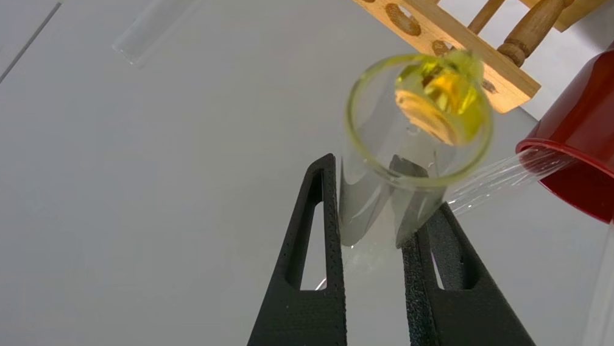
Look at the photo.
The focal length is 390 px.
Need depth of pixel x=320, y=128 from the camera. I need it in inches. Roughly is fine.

16 inches.

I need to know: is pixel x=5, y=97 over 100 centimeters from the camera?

No.

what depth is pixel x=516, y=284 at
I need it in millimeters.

386 millimeters.

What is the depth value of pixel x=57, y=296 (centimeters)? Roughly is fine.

44 centimeters.

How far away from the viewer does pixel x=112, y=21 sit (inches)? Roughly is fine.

17 inches.

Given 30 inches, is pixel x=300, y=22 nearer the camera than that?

Yes.

